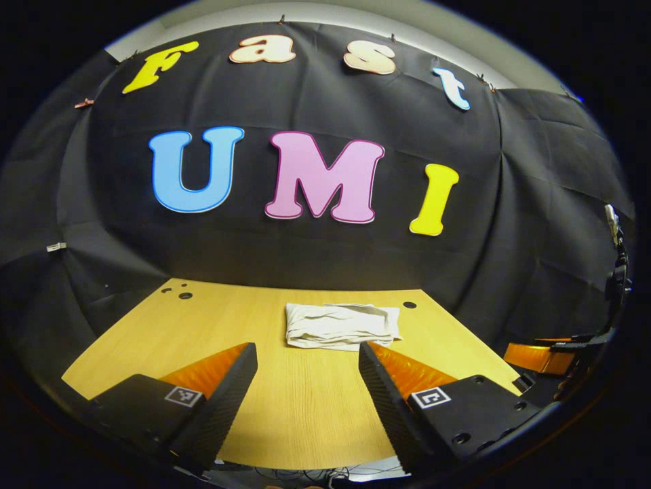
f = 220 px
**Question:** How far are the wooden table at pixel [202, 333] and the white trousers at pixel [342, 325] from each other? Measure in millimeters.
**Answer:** It comes to 385 millimeters.

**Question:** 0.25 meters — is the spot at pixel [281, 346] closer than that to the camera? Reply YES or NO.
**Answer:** NO.

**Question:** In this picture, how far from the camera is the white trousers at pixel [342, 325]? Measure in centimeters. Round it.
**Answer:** I'd say 56 centimeters.

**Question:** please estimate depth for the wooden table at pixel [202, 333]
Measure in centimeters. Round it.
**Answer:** Its depth is about 46 centimeters.

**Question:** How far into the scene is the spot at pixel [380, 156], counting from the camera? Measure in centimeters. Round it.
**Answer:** The depth is 62 centimeters.

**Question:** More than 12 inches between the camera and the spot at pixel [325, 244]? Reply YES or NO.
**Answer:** YES.

